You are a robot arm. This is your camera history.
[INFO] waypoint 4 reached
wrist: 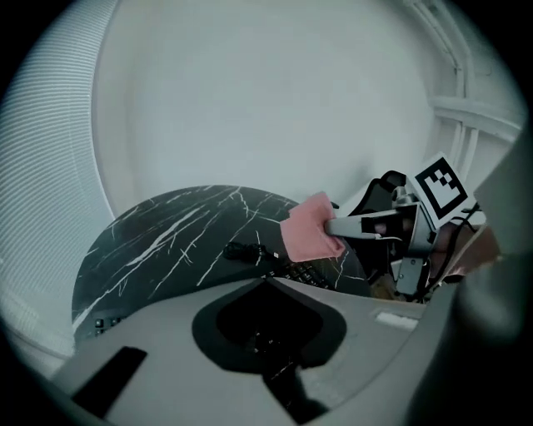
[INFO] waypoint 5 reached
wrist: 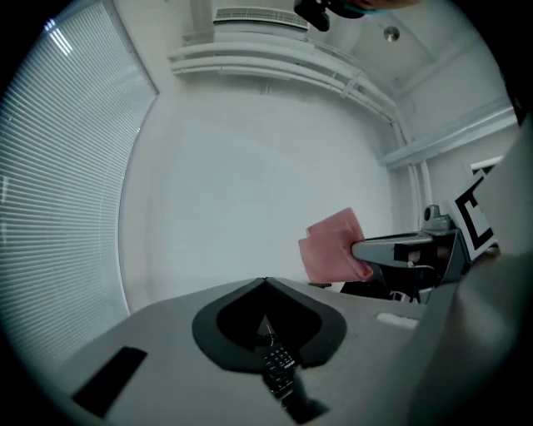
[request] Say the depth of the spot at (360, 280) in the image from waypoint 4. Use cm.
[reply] 25.2 cm
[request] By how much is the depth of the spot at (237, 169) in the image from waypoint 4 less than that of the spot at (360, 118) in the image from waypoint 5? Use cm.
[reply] 51.4 cm
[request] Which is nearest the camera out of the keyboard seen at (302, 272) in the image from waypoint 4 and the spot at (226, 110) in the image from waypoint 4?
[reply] The keyboard seen at (302, 272) in the image from waypoint 4
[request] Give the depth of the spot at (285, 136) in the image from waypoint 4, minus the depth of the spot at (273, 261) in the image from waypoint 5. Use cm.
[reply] -30.7 cm
